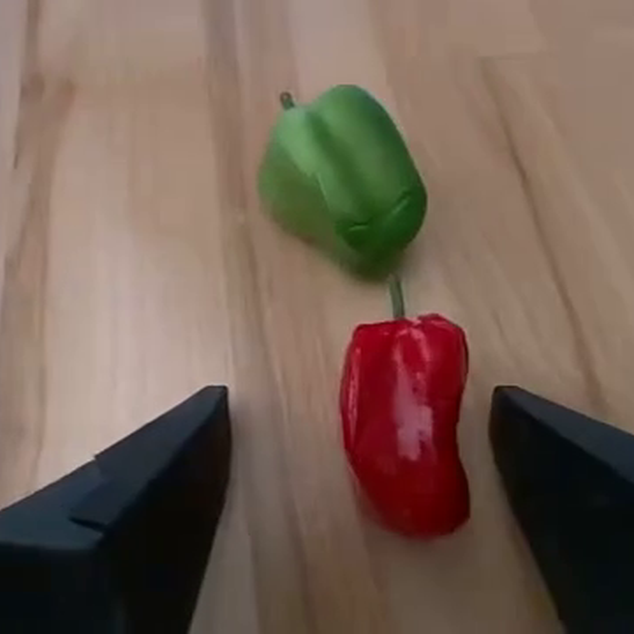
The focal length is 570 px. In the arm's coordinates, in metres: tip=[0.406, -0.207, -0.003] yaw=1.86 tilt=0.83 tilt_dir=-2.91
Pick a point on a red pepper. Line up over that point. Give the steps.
Red pepper: pixel (407, 353)
Going straight down, the gripper lands at: (362, 423)
Offset right in the image ≈ 0.003 m
Offset up in the image ≈ 0.004 m
Image right, in the arm's axes = (cos(yaw), sin(yaw)) = (cos(1.86), sin(1.86)) = (-0.285, 0.958)
Image up, in the arm's axes = (-sin(yaw), cos(yaw)) = (-0.958, -0.285)
Move = offset right × image right + offset up × image up = 0.003 × (-0.285, 0.958) + 0.004 × (-0.958, -0.285) = (-0.005, 0.002) m
Target = tip + move = (0.406, -0.207) + (-0.005, 0.002) = (0.401, -0.205) m
Length of the move = √((-0.005)² + 0.002²) = 0.005 m
Lined up to begin with (within 0.02 m)? 0.005 < 0.02, so yes
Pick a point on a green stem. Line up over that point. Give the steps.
Green stem: pixel (397, 282)
Going straight down, the gripper lands at: (362, 423)
Offset right in the image ≈ 0.008 m
Offset up in the image ≈ 0.030 m
Image right, in the arm's axes = (cos(yaw), sin(yaw)) = (cos(1.86), sin(1.86)) = (-0.285, 0.958)
Image up, in the arm's axes = (-sin(yaw), cos(yaw)) = (-0.958, -0.285)
Move = offset right × image right + offset up × image up = 0.008 × (-0.285, 0.958) + 0.030 × (-0.958, -0.285) = (-0.031, -0.001) m
Target = tip + move = (0.406, -0.207) + (-0.031, -0.001) = (0.375, -0.208) m
Length of the move = √((-0.031)² + (-0.001)²) = 0.031 m
Lined up to begin with (within 0.02 m)? 0.031 ≥ 0.02, so no
